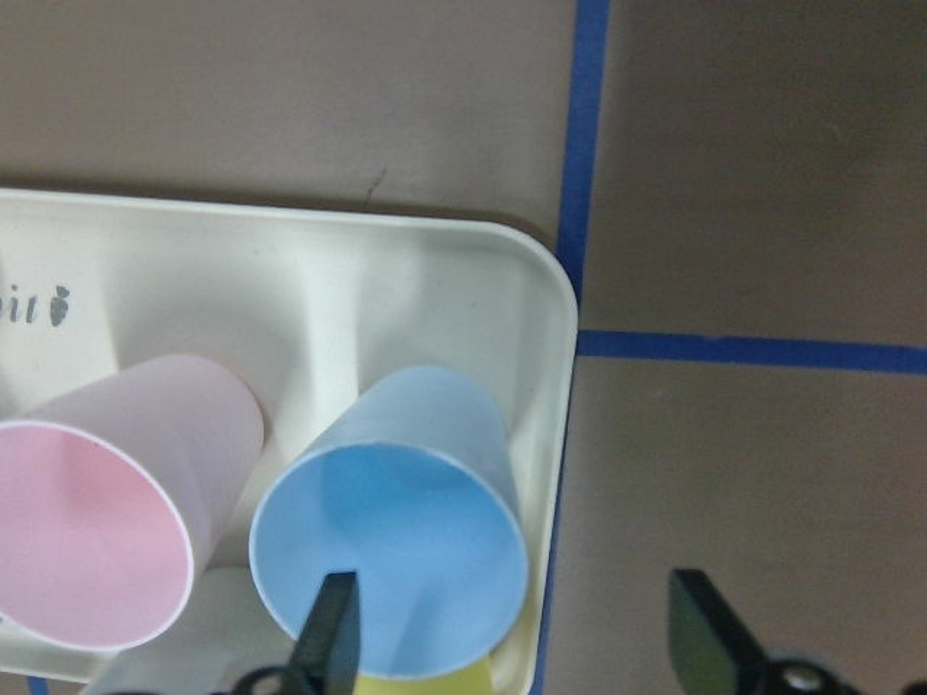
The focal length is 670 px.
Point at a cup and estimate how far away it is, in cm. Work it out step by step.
Position in the image: (91, 572)
Edge pixels: (131, 368), (131, 646)
Size in the image = 646 - 368 = 278 px
Real size ~ 8.7 cm
Depth = focal length * real size / size in the image = 670 * 8.7 / 278 = 21.0 cm
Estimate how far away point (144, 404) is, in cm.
20.2
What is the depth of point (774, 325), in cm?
23.6
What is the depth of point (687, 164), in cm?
22.0
